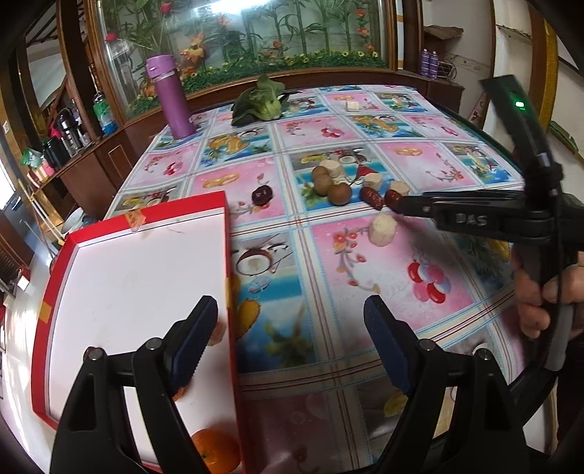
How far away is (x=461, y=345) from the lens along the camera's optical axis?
0.121 metres

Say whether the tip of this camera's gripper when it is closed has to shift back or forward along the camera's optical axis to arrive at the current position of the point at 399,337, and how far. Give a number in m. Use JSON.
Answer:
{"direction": "back", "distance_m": 0.057}

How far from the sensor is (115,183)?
109.8 centimetres

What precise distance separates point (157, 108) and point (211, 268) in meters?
1.330

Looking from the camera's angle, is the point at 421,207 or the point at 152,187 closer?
the point at 421,207

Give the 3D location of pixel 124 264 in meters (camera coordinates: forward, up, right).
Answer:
(0.202, -0.028, -0.186)

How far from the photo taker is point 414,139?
32.7cm

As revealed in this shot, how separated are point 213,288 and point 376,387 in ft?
0.492

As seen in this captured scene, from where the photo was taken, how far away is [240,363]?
142mm

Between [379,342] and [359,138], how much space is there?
1.090ft

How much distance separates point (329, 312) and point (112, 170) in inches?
60.46

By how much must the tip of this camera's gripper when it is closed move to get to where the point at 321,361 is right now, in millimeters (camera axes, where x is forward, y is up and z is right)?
(7, -49, 22)

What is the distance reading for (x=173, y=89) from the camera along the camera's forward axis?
0.362 meters

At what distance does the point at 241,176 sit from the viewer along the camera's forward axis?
0.294 m

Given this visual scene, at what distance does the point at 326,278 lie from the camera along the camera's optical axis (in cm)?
18.1

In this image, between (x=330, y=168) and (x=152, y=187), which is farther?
(x=152, y=187)

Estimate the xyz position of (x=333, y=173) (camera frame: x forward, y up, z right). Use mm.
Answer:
(264, 82, 53)

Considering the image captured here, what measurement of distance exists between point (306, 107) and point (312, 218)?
381mm

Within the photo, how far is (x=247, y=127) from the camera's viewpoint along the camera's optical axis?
41.8 centimetres

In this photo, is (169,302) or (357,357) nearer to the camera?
(357,357)

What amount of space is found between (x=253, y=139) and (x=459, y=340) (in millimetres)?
410

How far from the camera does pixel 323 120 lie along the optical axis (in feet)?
1.302

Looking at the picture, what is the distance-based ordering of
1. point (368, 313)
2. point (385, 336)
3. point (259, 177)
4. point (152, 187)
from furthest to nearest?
1. point (152, 187)
2. point (259, 177)
3. point (368, 313)
4. point (385, 336)

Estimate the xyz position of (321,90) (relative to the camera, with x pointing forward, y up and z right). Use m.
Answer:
(0.518, 0.417, 0.089)

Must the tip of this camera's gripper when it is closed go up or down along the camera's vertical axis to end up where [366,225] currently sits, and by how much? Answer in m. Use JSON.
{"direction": "up", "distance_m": 0.050}

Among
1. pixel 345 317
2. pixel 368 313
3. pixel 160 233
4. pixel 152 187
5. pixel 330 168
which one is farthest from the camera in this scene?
pixel 152 187

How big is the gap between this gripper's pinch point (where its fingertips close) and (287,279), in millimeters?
54
